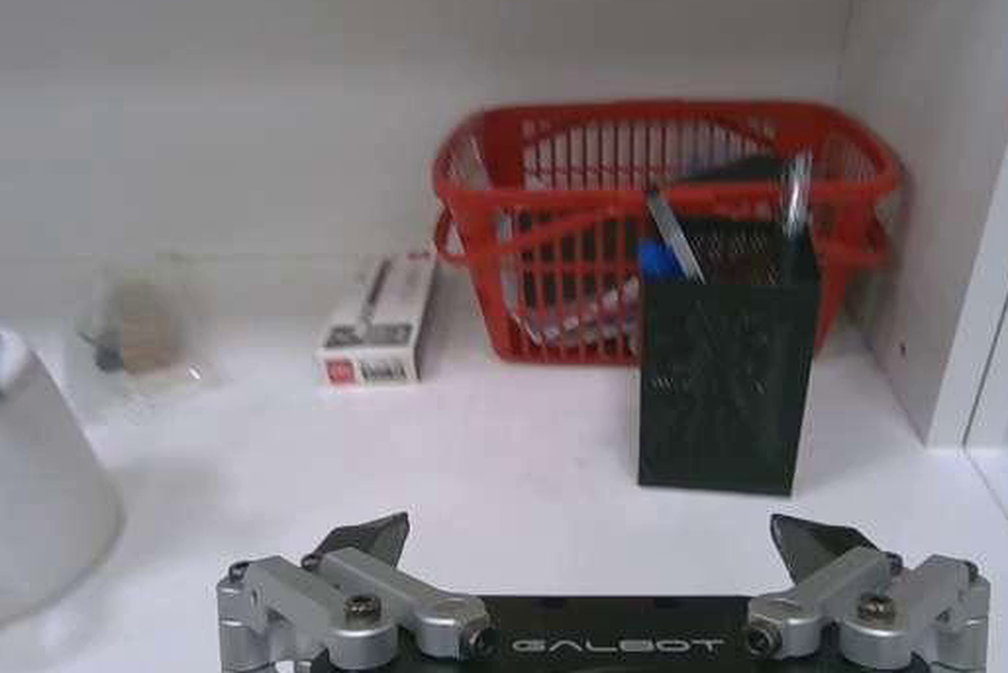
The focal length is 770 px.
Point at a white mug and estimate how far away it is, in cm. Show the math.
Position in the image: (4, 507)
Opposite edges: (29, 348), (29, 615)
Size in the image = 615 - 348 = 267 px
Real size: about 10.9 cm
Depth = focal length * real size / size in the image = 770 * 10.9 / 267 = 31.4 cm
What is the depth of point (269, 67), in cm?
53.3
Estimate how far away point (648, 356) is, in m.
0.327
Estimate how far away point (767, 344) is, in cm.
31.5
